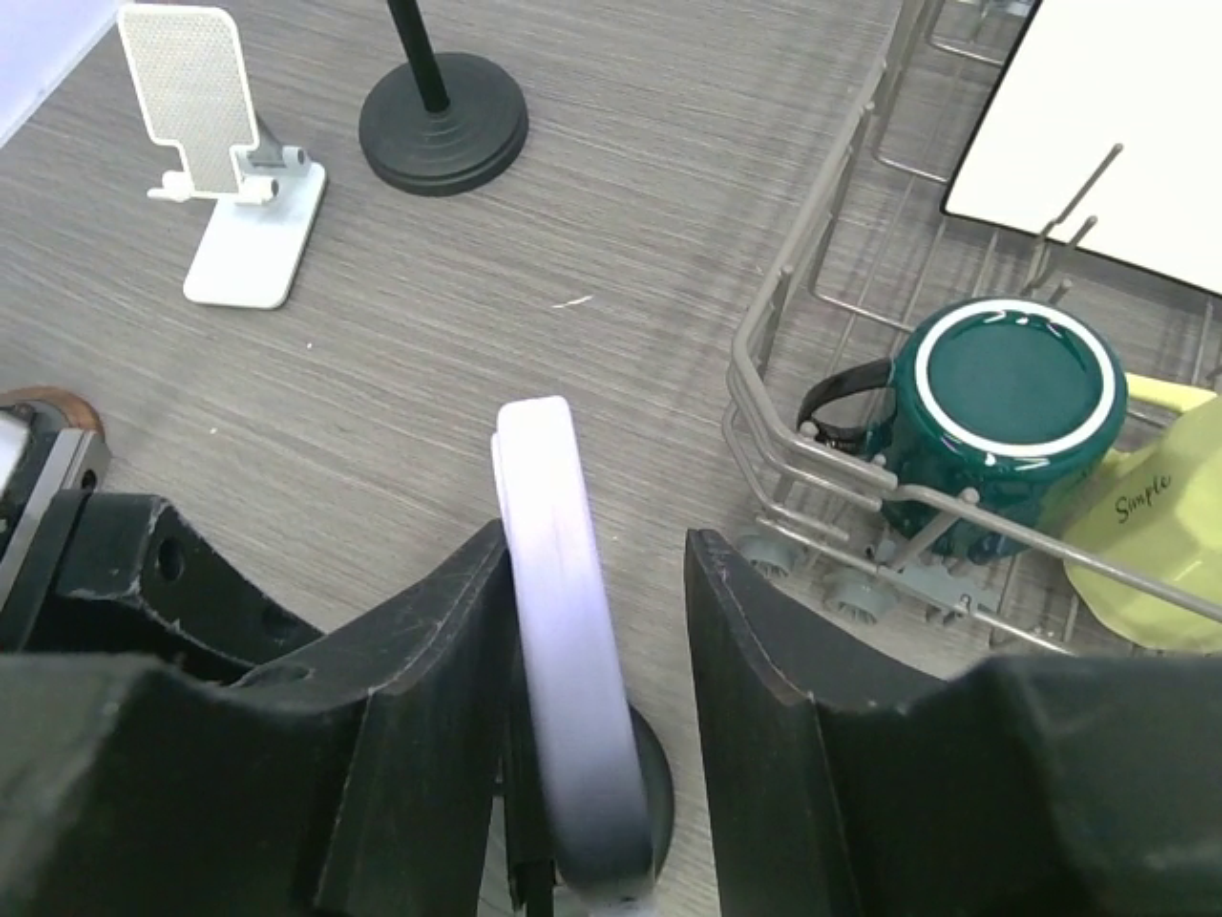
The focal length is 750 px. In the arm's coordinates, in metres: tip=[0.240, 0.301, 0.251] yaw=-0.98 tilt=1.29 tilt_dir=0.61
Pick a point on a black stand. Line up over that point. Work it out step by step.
Black stand: pixel (443, 119)
Spot straight below the gripper: (599, 548)
Error right in the picture ≈ -0.124 m
Error up in the picture ≈ 0.345 m
Picture right, in the arm's axes = (cos(yaw), sin(yaw)) = (cos(-0.98), sin(-0.98)) = (0.557, -0.830)
Picture up, in the arm's axes = (-sin(yaw), cos(yaw)) = (0.830, 0.557)
Move = error right × picture right + error up × picture up = -0.124 × (0.557, -0.830) + 0.345 × (0.830, 0.557) = (0.217, 0.295) m
Goal = tip + move = (0.240, 0.301) + (0.217, 0.295) = (0.457, 0.596) m
Length of the move = √(0.217² + 0.295²) = 0.366 m
Lined up already (within 0.02 m)? 0.366 ≥ 0.02, so no
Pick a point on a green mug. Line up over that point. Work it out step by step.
Green mug: pixel (1003, 405)
Spot straight below the gripper: (599, 548)
Error right in the picture ≈ 0.138 m
Error up in the picture ≈ 0.083 m
Picture right, in the arm's axes = (cos(yaw), sin(yaw)) = (cos(-0.98), sin(-0.98)) = (0.557, -0.830)
Picture up, in the arm's axes = (-sin(yaw), cos(yaw)) = (0.830, 0.557)
Move = error right × picture right + error up × picture up = 0.138 × (0.557, -0.830) + 0.083 × (0.830, 0.557) = (0.146, -0.068) m
Goal = tip + move = (0.240, 0.301) + (0.146, -0.068) = (0.386, 0.233) m
Length of the move = √(0.146² + (-0.068)²) = 0.161 m
Lined up already (within 0.02 m)? 0.161 ≥ 0.02, so no
